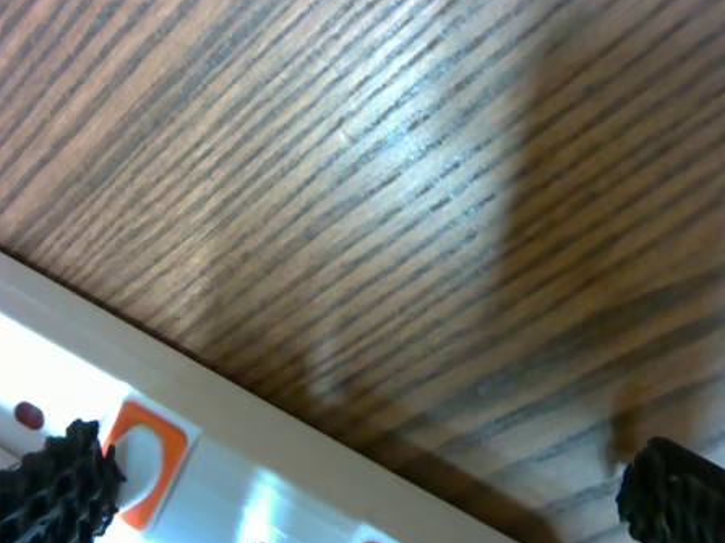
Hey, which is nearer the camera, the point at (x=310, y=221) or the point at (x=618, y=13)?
the point at (x=618, y=13)

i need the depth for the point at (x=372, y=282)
10.6 cm

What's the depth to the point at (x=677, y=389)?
9.5 cm

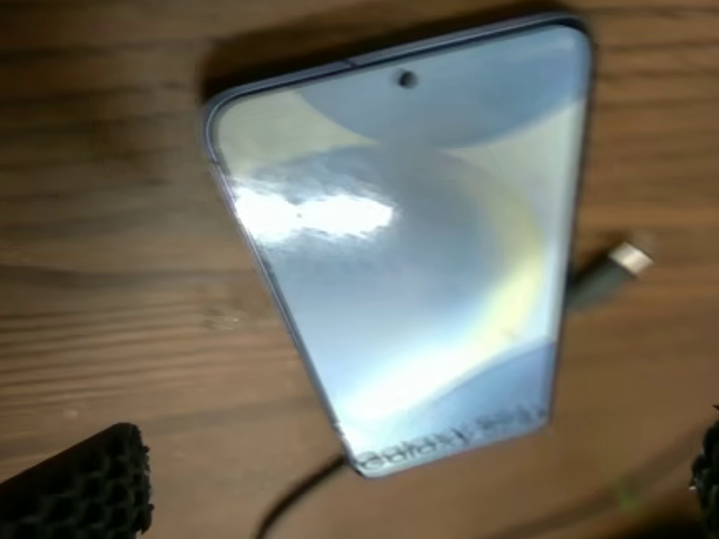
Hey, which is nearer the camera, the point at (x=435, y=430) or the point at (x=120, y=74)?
the point at (x=120, y=74)

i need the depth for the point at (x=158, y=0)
8.7 cm

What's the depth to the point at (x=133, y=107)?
9.8 cm

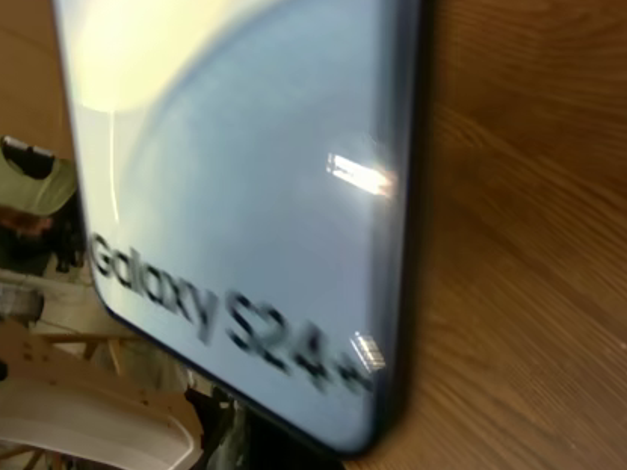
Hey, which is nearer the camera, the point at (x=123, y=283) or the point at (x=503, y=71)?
the point at (x=123, y=283)

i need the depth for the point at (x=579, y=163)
40.8 cm

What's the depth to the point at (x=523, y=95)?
45.9 cm

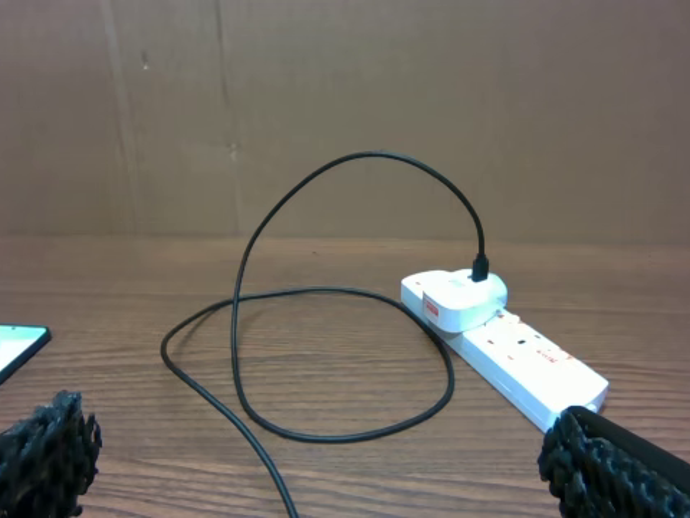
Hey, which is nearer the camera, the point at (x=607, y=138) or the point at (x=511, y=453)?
the point at (x=511, y=453)

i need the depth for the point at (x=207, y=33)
54.6 cm

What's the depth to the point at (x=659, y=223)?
61.1 cm

